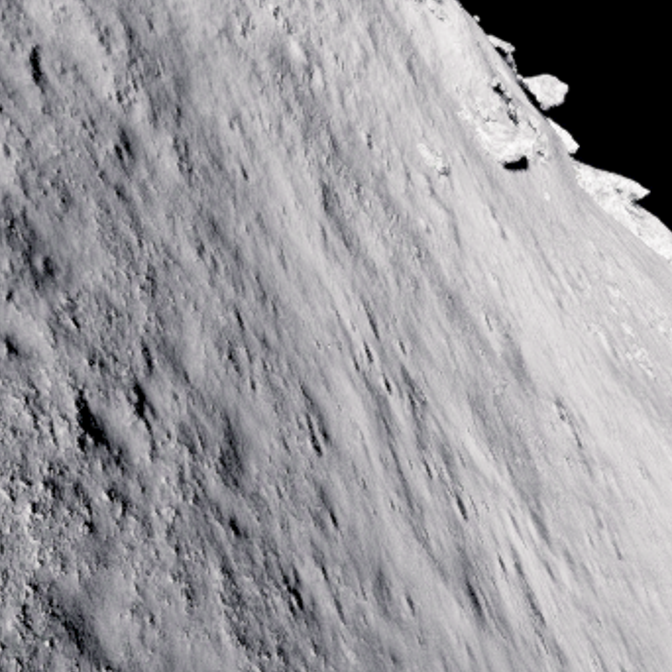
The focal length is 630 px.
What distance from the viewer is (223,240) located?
12894 millimetres

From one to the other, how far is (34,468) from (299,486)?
5286 millimetres

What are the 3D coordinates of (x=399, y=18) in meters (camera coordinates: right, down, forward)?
(3.62, -18.29, 34.72)

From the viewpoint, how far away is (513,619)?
53.9ft

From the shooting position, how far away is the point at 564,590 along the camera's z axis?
19.6m

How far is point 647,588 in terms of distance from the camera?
23837 mm

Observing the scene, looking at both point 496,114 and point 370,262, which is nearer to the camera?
point 370,262

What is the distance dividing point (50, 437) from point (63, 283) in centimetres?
229

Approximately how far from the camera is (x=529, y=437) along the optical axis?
2297cm

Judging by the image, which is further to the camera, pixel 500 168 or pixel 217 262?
pixel 500 168

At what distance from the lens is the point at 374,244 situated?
68.1 feet

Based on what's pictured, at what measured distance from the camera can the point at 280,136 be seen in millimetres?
18115

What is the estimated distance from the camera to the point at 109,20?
40.9 ft

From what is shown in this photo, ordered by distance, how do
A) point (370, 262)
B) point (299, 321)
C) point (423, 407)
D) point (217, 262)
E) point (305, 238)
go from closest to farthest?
point (217, 262) < point (299, 321) < point (305, 238) < point (423, 407) < point (370, 262)

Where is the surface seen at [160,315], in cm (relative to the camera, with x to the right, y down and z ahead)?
(-286, -37, 997)

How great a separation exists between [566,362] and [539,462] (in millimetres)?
8504

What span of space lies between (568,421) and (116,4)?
867 inches

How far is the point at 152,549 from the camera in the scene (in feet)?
25.7

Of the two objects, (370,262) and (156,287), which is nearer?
(156,287)

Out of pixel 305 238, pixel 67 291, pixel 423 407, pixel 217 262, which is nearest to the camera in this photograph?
pixel 67 291

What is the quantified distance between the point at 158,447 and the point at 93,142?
18.0 feet

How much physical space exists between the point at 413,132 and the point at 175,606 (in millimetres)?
25650

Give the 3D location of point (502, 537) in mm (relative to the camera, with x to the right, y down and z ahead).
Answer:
(4407, 5314, 18081)
